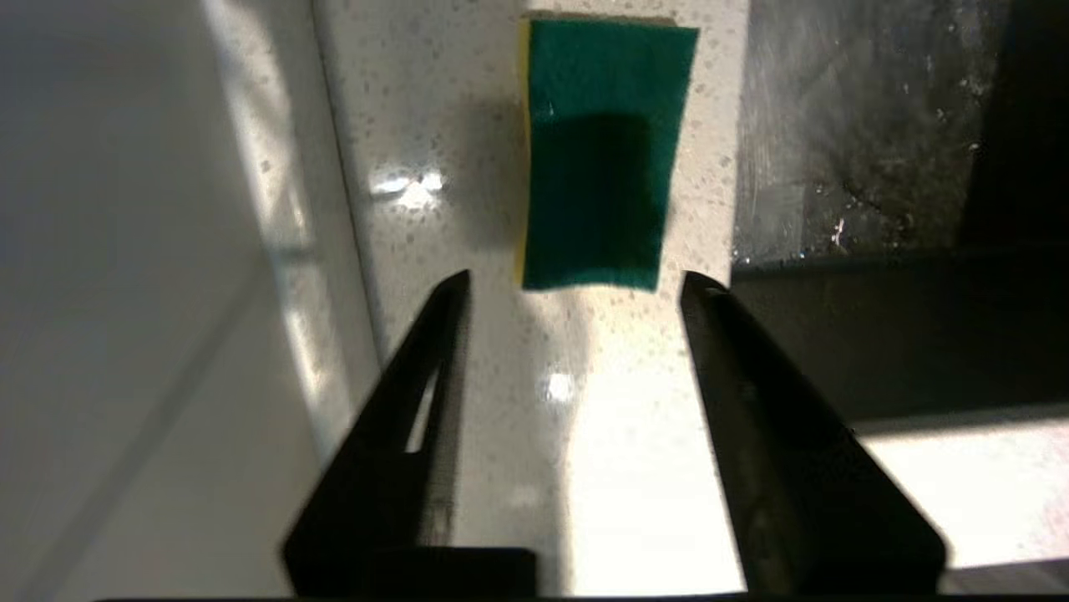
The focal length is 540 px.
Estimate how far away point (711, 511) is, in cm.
28.1
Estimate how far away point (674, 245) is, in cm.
22.5
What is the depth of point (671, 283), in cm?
23.2
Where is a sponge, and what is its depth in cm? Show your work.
Position in the image: (606, 69)
Edge pixels: (528, 154), (674, 156)
Apparent size = sqrt((674 - 528)**2 + (156 - 154)**2) = 146 px
Real size ~ 5.0 cm
Distance = focal length * real size / apparent size = 540 * 5.0 / 146 = 18.5 cm
